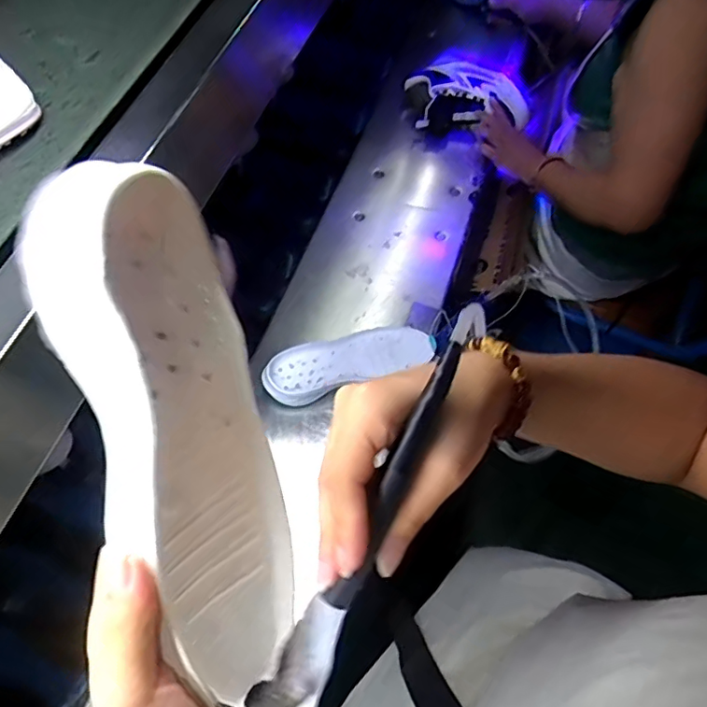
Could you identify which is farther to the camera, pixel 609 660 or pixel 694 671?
pixel 609 660

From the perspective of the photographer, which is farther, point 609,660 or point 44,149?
point 44,149

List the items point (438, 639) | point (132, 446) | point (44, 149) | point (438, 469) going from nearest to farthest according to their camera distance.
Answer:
point (132, 446), point (438, 469), point (44, 149), point (438, 639)

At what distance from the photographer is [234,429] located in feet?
0.874

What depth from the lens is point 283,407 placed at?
2.301ft

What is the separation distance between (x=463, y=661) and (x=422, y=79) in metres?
0.823

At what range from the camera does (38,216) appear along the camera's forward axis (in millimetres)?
210

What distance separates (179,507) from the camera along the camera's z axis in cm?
23.1

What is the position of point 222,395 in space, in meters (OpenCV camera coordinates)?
(-0.063, 0.020, 0.263)

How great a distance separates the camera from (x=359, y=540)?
0.225 m

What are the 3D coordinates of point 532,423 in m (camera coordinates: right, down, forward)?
(0.097, 0.038, 0.304)

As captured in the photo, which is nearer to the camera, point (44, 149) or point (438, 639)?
point (44, 149)

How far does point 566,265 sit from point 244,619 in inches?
34.14

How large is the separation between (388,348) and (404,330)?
35 mm

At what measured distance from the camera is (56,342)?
20.9 centimetres

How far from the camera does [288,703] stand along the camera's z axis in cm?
22.5

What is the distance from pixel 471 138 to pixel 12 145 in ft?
2.335

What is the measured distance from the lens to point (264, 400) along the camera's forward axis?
69.8 centimetres

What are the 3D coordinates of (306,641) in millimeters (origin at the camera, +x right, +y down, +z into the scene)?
(-21, 127, 242)

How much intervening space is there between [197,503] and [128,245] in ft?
0.381

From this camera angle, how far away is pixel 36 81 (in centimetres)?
42.9

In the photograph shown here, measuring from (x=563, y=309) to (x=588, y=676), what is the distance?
395 millimetres

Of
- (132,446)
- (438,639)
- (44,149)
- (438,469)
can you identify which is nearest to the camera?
(132,446)
